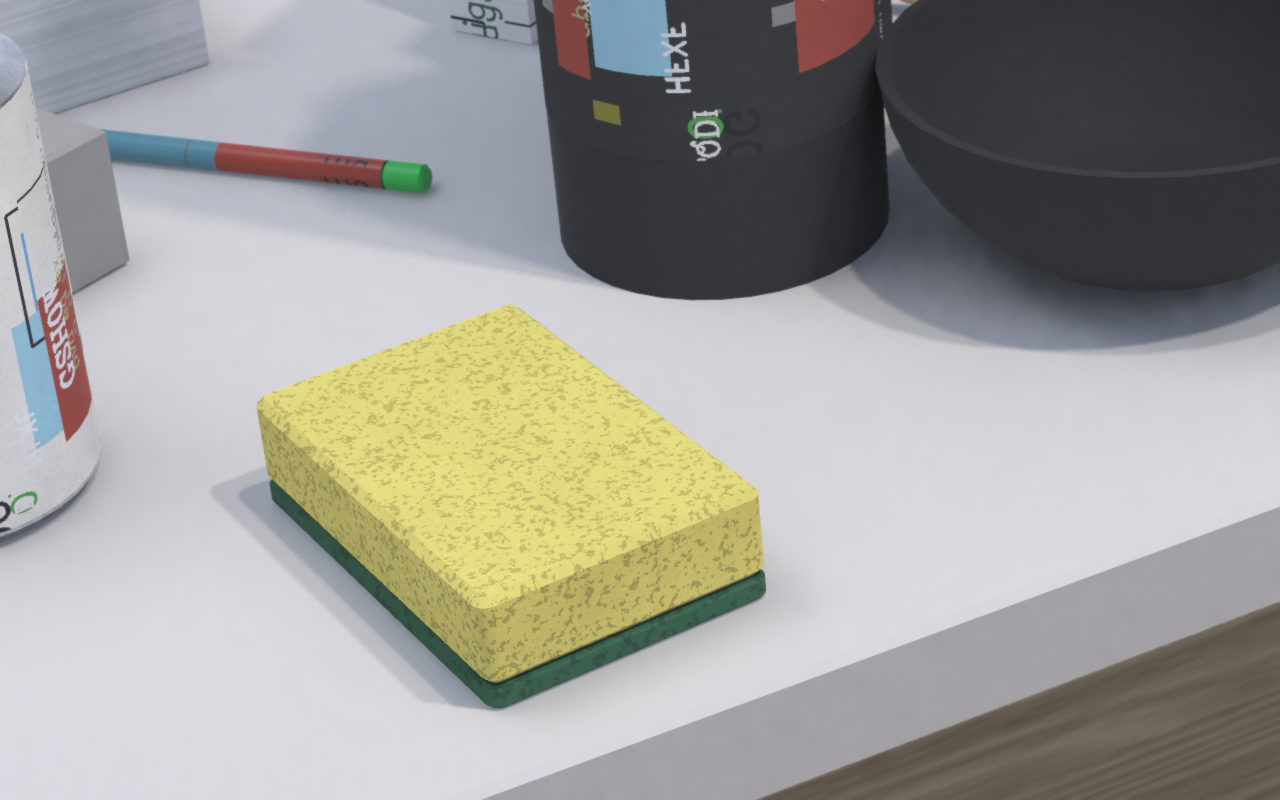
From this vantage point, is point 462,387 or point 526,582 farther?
point 462,387

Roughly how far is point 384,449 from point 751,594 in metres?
0.089

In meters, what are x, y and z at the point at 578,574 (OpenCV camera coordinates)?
(-0.013, 0.037, 0.714)

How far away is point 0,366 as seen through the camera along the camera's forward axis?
770mm

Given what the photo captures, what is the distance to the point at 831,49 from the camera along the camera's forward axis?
0.840 m

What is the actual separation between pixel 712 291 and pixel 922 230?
2.46 inches

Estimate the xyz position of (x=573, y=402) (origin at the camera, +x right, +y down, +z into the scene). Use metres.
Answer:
(-0.015, 0.001, 0.769)

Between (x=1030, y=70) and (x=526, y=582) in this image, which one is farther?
(x=1030, y=70)

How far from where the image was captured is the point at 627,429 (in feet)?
2.484

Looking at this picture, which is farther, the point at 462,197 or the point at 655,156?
the point at 462,197

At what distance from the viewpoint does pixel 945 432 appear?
79.8cm

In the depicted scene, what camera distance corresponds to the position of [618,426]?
0.759 metres

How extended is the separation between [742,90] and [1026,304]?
0.090 m

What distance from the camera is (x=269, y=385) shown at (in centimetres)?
84.6

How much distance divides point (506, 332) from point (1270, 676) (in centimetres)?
101.0

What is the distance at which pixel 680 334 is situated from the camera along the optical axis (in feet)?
2.787

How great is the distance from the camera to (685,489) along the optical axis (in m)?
0.734
